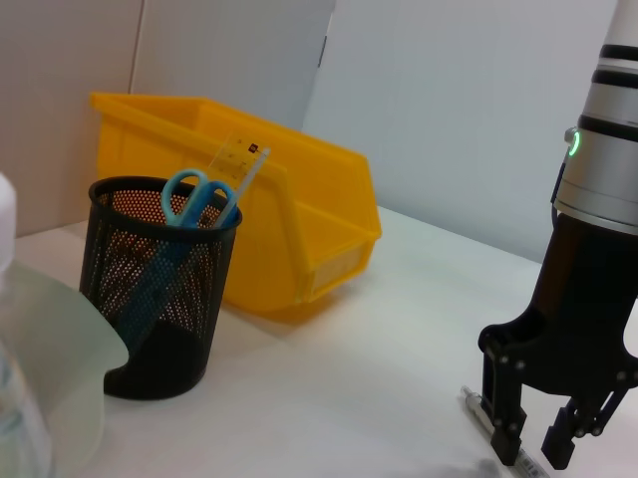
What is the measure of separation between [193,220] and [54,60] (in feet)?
0.651

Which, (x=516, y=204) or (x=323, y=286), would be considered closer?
(x=323, y=286)

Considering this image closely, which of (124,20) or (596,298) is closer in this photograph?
(596,298)

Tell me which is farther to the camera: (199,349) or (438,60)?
(438,60)

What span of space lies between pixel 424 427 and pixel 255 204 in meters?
0.187

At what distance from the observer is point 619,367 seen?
0.297 meters

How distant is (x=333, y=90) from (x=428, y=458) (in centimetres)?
63.4

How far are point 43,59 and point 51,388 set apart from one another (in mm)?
266

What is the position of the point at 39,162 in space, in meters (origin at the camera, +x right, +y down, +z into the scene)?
(-0.213, -0.062, 0.479)

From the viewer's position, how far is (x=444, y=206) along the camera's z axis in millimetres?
867

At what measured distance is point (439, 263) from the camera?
2.294 ft

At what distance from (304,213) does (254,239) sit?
0.122 m

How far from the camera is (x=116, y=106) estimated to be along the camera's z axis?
0.467 m

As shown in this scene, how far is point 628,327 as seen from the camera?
0.662 meters

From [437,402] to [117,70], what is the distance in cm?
37.2

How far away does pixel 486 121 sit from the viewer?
819 millimetres

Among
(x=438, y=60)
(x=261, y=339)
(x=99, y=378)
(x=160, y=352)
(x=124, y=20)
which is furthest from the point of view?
(x=438, y=60)

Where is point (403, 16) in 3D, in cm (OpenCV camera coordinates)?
(12.3, -30.5, 82.7)

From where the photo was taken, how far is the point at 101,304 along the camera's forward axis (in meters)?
0.325

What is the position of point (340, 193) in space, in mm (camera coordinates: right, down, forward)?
(25, -43, 538)

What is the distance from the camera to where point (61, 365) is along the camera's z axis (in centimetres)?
29.6

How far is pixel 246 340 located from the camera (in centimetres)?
42.8

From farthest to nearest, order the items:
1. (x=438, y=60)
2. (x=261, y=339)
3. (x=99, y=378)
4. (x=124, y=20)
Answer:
(x=438, y=60), (x=124, y=20), (x=261, y=339), (x=99, y=378)
